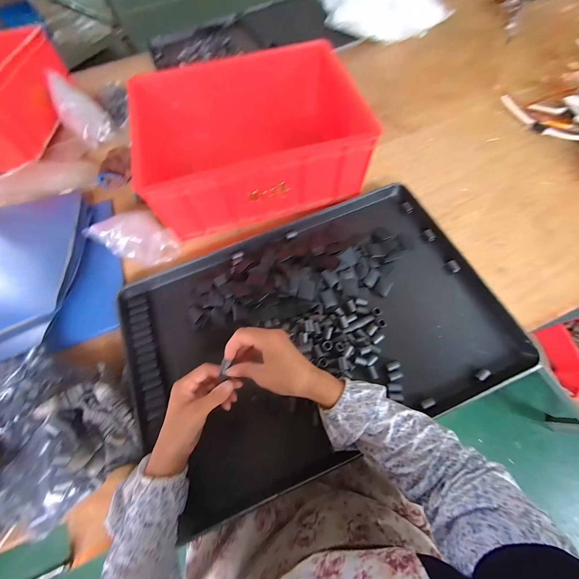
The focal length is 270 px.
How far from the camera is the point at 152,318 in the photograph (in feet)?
1.533

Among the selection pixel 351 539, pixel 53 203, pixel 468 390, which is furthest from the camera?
pixel 53 203

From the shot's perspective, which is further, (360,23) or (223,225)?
(360,23)

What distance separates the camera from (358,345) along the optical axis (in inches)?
16.51

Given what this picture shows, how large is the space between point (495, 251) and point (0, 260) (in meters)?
0.936

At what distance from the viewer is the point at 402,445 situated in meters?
0.307

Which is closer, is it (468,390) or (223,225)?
(468,390)

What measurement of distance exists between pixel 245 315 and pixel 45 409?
30.0 cm

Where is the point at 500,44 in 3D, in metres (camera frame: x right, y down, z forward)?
(0.598, -0.697, 0.752)

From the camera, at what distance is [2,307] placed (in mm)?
507

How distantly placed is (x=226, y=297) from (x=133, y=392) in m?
0.203

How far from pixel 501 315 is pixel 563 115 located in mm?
524

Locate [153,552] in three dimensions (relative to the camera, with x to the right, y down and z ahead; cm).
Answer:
(-15.2, 29.5, 29.8)

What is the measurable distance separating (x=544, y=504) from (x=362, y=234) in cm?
121.8

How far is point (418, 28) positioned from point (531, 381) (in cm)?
137.8

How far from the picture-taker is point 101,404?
382 millimetres

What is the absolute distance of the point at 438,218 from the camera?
20.80 inches

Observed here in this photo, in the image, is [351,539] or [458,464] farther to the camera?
[351,539]

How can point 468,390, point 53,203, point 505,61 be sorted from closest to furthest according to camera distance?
1. point 468,390
2. point 53,203
3. point 505,61

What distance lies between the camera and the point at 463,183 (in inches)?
21.93

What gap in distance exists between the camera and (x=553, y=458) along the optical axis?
947mm

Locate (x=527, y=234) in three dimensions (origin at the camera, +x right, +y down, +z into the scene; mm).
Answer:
(450, -104, 502)

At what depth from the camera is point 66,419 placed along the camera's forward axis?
14.76 inches
